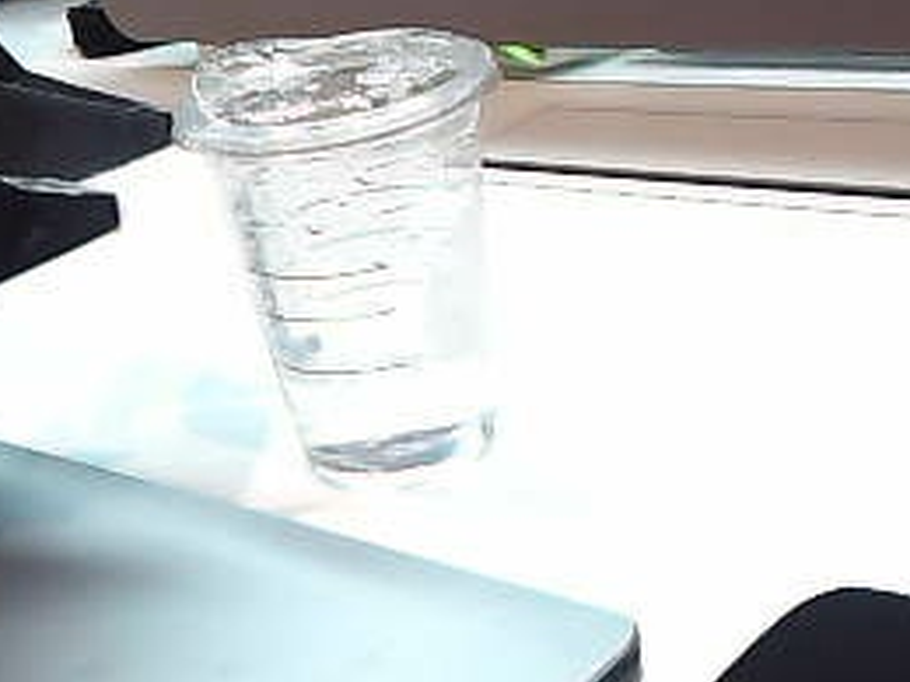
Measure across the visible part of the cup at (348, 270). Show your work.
True span: about 13.4 cm
Edges: (330, 38), (365, 481)
Span in the image = sqrt((365 - 330)^2 + (481 - 38)^2) = 444 px
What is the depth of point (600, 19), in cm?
84.1
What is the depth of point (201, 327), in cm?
64.9
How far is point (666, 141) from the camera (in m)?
0.751
